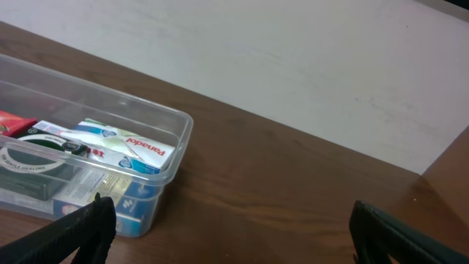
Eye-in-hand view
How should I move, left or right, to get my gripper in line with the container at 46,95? left
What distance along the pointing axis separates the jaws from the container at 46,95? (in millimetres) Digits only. 222
